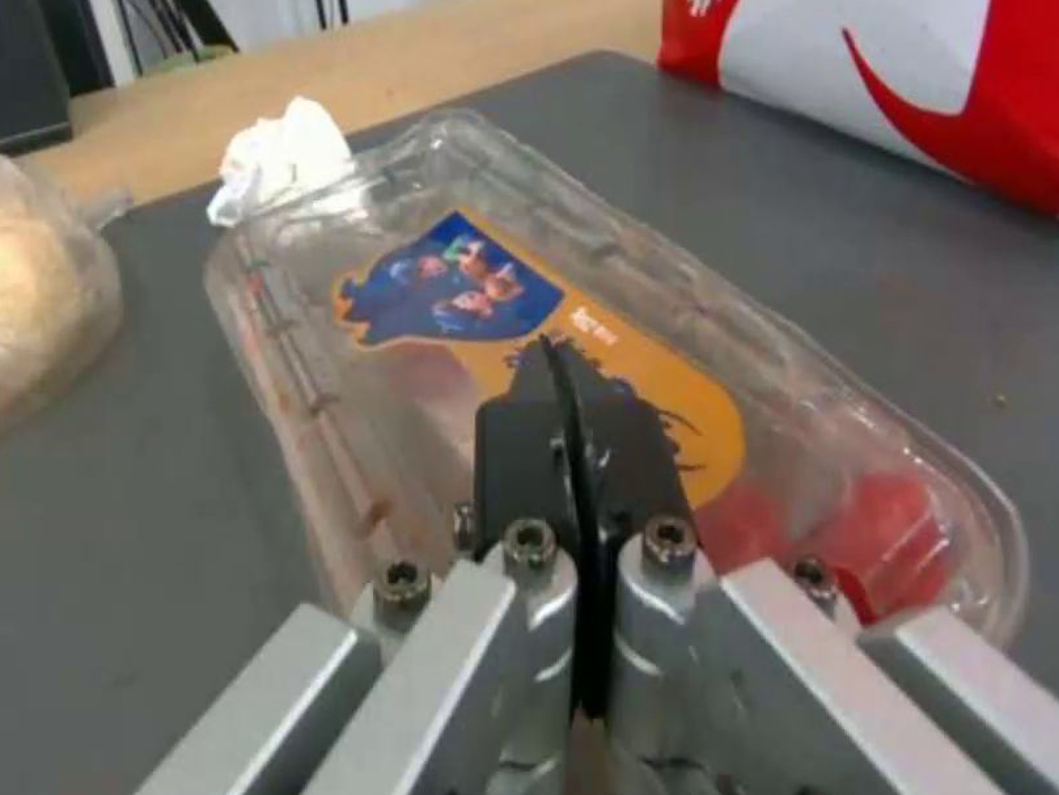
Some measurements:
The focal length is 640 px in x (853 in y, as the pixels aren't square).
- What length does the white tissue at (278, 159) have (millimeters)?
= 53
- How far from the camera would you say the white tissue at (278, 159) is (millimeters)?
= 271
